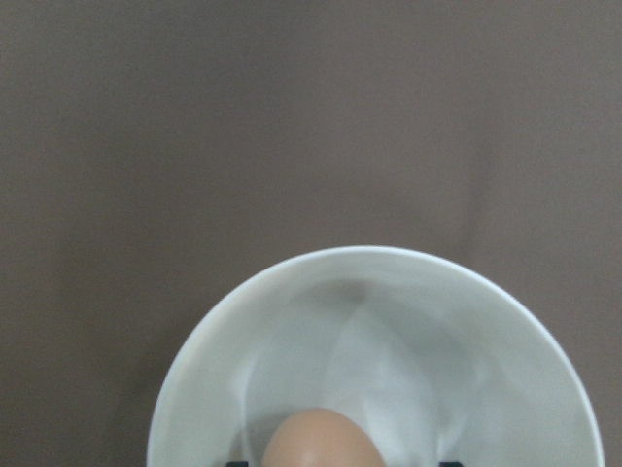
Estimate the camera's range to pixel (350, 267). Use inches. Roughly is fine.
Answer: 5 in.
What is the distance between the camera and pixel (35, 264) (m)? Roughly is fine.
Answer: 0.18 m.
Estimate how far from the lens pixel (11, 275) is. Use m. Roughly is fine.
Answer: 0.18 m.
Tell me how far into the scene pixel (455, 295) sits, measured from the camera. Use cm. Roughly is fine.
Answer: 13 cm.
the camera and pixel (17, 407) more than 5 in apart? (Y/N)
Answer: Y.
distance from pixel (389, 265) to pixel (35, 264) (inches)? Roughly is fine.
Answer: 5 in.
